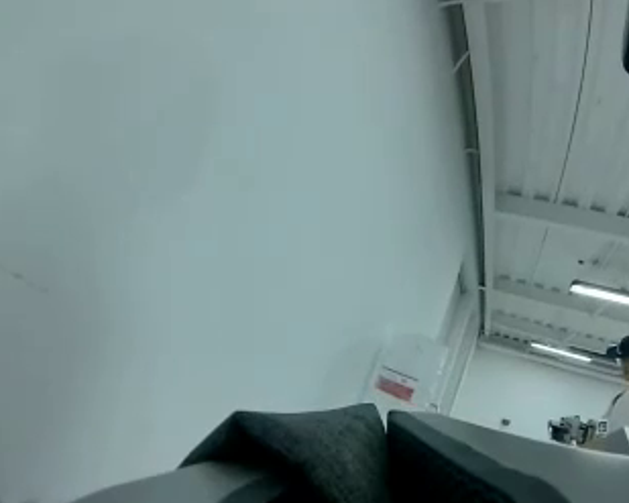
I want the one farther from the camera, the point at (218,182) or the point at (617,74).
The point at (617,74).
Depth estimate for the ribbed white ceiling at (564,86), please.
About 1.287 meters.
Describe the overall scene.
The view looks up at a large pale wall inside an industrial-style room, with a ribbed ceiling and bright strip lights on the right. Dark grey gripper fingers poke up from the bottom edge, near a white sign with a red block on the wall. At the right edge, part of a person wearing a dark cap is visible near some equipment.
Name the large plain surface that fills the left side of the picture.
A white wall
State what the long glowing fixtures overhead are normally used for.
Lighting the room
The point at (206,88) and the point at (475,263): which one is nearer to the camera?
The point at (206,88).
